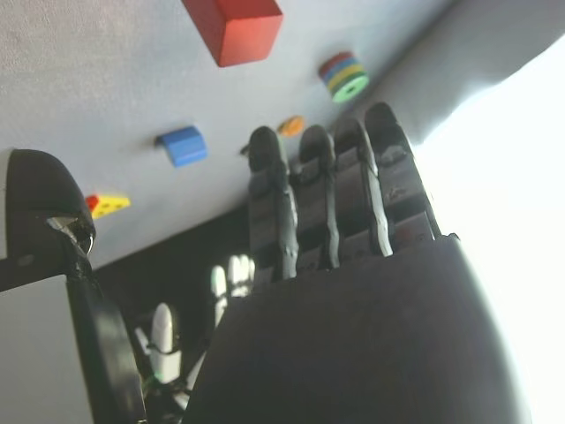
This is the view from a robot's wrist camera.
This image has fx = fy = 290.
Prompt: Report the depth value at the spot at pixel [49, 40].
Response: Approximately 0.142 m.

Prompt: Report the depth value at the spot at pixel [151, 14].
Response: Approximately 0.159 m.

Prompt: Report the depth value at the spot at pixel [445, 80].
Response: Approximately 0.359 m.

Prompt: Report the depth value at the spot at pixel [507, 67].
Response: Approximately 0.312 m.

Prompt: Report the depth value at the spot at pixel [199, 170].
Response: Approximately 0.408 m.

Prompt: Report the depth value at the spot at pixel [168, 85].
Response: Approximately 0.219 m.

